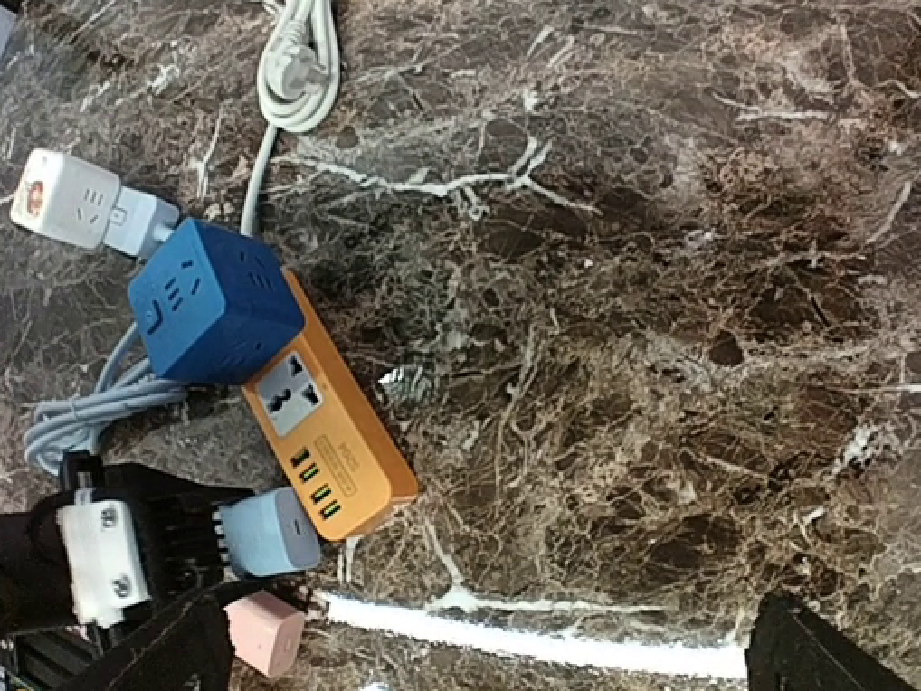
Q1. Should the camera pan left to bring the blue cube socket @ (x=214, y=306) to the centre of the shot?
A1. Yes.

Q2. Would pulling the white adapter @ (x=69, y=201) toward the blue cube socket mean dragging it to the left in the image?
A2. No.

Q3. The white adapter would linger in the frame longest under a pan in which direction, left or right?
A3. Left.

